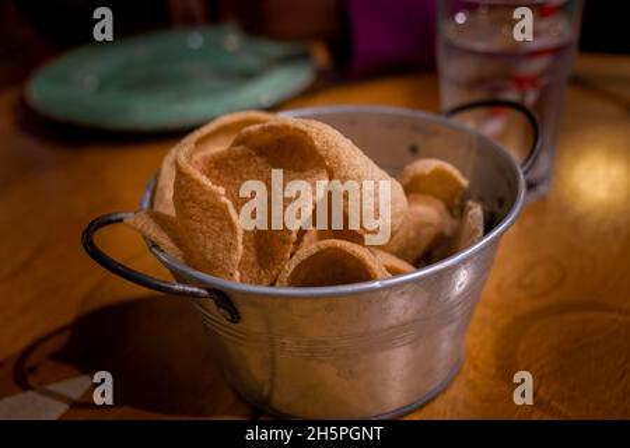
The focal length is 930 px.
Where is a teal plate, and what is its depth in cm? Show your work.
Pixel: (170, 79)
Edge pixels: (27, 93), (312, 65)
Apparent span = √((312 - 27)² + (93 - 65)²) = 286 px
Real span ≈ 24.9 cm
Depth = focal length · real span / apparent span = 930 · 24.9 / 286 = 81.0 cm
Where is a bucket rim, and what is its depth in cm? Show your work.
Pixel: (361, 284)
Edge pixels: (171, 270), (524, 178)
Apparent span = √((524 - 171)² + (270 - 178)²) = 365 px
Real span ≈ 14.3 cm
Depth = focal length · real span / apparent span = 930 · 14.3 / 365 = 36.4 cm
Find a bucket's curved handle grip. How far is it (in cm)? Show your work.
Pixel: (146, 279)
Edge pixels: (83, 231), (240, 319)
Apparent span = √((240 - 83)² + (319 - 231)²) = 180 px
Real span ≈ 7.4 cm
Depth = focal length · real span / apparent span = 930 · 7.4 / 180 = 38.2 cm
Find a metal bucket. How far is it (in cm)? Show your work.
Pixel: (356, 319)
Edge pixels: (230, 382), (536, 151)
Apparent span = √((536 - 230)² + (382 - 151)²) = 383 px
Real span ≈ 16.7 cm
Depth = focal length · real span / apparent span = 930 · 16.7 / 383 = 40.6 cm
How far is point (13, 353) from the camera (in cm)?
47.3
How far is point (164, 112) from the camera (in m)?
0.707
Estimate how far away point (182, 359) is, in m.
0.461
